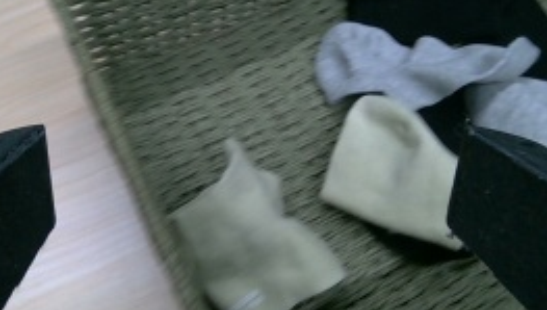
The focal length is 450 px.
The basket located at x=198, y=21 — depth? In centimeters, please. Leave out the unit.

32.5

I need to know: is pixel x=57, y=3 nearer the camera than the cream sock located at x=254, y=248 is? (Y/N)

Y

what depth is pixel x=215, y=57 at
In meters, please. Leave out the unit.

0.335

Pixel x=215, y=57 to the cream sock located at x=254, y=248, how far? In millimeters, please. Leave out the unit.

159

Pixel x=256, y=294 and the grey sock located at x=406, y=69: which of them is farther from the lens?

grey sock located at x=406, y=69

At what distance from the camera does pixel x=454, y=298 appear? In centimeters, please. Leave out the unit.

27.2

